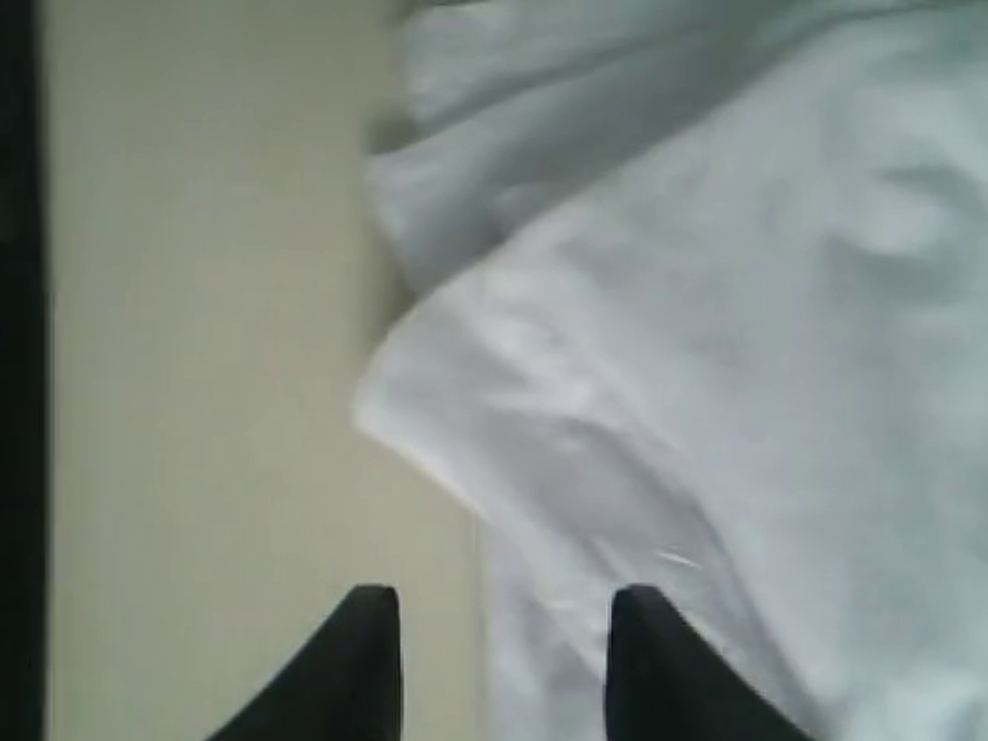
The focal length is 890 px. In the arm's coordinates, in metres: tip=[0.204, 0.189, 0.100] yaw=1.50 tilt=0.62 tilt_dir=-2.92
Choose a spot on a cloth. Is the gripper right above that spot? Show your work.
Cloth: pixel (756, 374)
Going straight down, the gripper lands at: (586, 639)
Error right in the image ≈ 0.044 m
Error up in the image ≈ 0.067 m
Image right, in the arm's axes = (cos(yaw), sin(yaw)) = (cos(1.50), sin(1.50)) = (0.071, 0.997)
Image up, in the arm's axes = (-sin(yaw), cos(yaw)) = (-0.997, 0.071)
Move = error right × image right + error up × image up = 0.044 × (0.071, 0.997) + 0.067 × (-0.997, 0.071) = (-0.064, 0.049) m
Target = tip + move = (0.204, 0.189) + (-0.064, 0.049) = (0.140, 0.238) m
Distance to move = √((-0.064)² + 0.049²) = 0.081 m
Lined up (within 0.02 m)? 0.081 ≥ 0.02, so no
